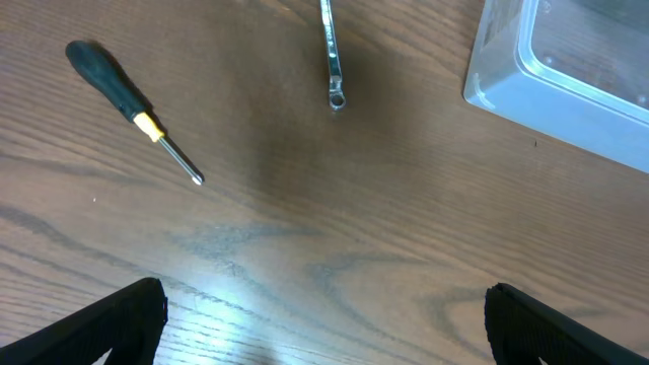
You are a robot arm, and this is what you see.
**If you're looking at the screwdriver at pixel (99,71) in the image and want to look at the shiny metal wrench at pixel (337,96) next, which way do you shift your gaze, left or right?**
right

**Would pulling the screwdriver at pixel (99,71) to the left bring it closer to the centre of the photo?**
no

